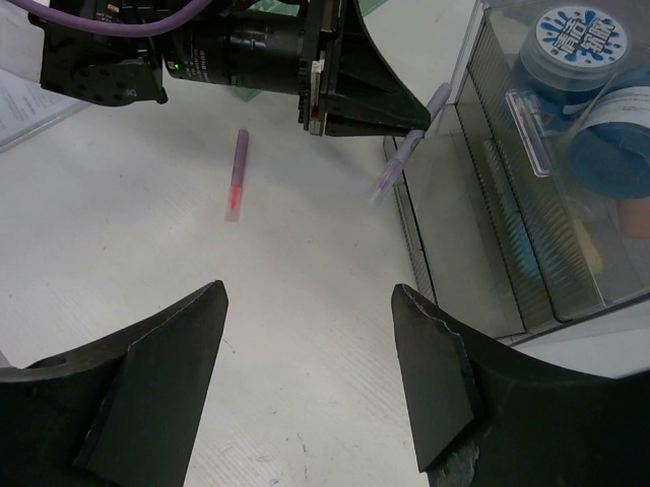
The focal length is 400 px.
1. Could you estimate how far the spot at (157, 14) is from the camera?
about 266 millimetres
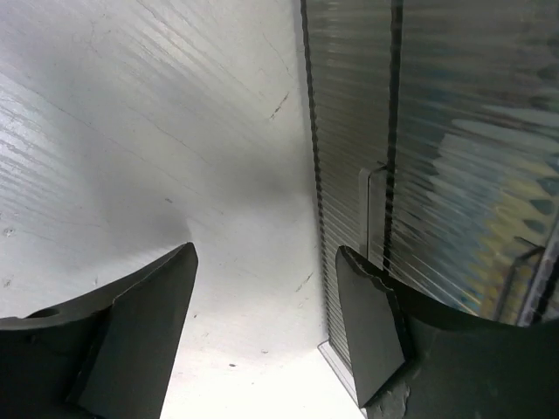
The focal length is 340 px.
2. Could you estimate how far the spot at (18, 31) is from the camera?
about 100 millimetres
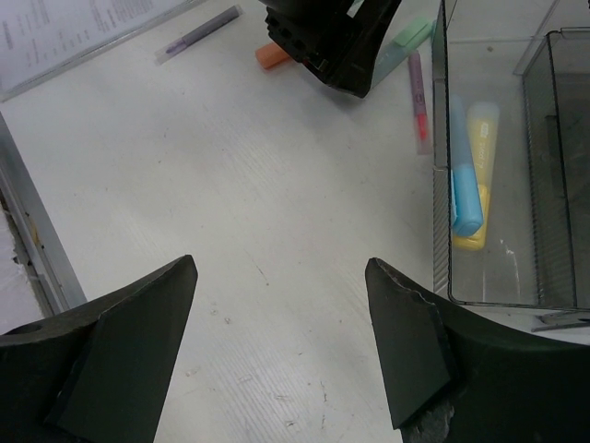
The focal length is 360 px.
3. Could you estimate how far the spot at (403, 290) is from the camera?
about 106 millimetres
